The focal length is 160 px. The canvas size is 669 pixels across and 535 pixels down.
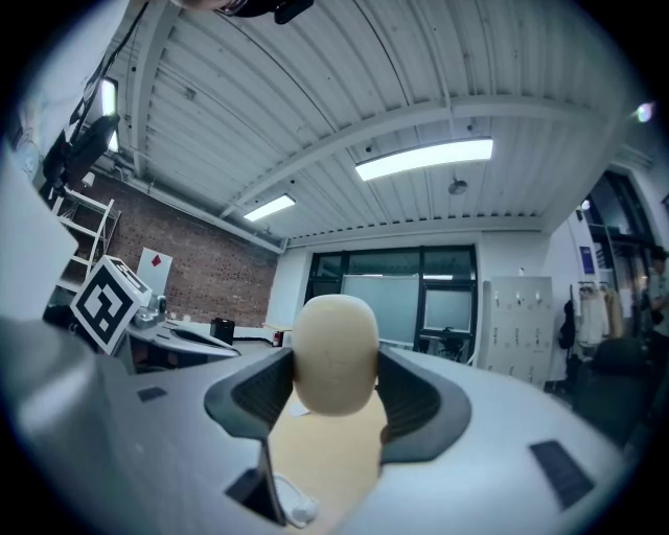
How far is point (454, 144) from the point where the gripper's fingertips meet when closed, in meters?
1.491

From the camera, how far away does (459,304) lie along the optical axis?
7.056 feet

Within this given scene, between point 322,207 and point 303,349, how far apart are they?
2.765m

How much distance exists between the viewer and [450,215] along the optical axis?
212.0 cm

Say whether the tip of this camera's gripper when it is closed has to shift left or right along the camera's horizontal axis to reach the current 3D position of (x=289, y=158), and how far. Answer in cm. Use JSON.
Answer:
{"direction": "left", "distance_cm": 56.4}

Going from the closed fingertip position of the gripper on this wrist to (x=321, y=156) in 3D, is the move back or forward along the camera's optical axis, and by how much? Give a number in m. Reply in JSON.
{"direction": "forward", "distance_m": 1.230}

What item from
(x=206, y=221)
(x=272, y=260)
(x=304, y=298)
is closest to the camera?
(x=206, y=221)

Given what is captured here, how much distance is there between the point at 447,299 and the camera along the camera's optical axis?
89.43 inches

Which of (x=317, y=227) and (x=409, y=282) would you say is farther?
(x=317, y=227)

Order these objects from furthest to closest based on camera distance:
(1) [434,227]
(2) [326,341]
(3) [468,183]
1. (1) [434,227]
2. (3) [468,183]
3. (2) [326,341]

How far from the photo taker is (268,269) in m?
4.092

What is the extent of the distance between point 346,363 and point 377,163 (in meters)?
1.501

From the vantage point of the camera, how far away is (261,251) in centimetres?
391.8

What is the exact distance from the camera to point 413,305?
2544mm

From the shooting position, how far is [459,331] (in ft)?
6.679

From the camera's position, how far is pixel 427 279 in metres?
2.538

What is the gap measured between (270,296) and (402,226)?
367.5 cm

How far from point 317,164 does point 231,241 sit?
9.063ft

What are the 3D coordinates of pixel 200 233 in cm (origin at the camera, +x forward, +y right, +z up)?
(264.0, -284.2, 78.8)

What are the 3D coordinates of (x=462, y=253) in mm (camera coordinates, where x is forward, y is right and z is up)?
(2318, 2210, 313)

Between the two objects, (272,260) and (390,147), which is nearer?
(390,147)

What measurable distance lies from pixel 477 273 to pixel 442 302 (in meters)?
0.749

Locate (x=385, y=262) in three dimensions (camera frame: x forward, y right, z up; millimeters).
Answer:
(3063, 978, 168)

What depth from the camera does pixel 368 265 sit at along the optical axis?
325.2cm

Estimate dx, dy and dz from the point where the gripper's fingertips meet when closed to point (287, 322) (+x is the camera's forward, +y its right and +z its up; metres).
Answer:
(3.403, -1.127, -1.150)

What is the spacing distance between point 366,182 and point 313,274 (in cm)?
255.8

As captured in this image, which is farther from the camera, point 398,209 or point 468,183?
point 398,209
